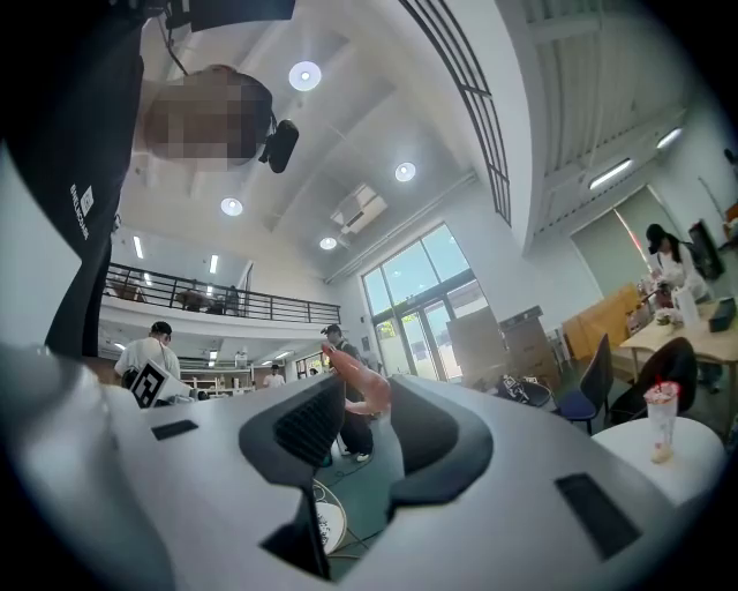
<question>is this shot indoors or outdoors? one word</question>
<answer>Indoors</answer>
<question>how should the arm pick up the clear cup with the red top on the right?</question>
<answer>Grip it lightly around the sides and keep it upright so it doesn't get crushed or spill.</answer>
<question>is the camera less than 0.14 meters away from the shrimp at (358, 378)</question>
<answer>Yes.</answer>
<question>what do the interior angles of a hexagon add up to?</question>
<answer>720 degrees</answer>
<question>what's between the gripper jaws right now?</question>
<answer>A curved, pinkish-orange item that looks like a shrimp.</answer>
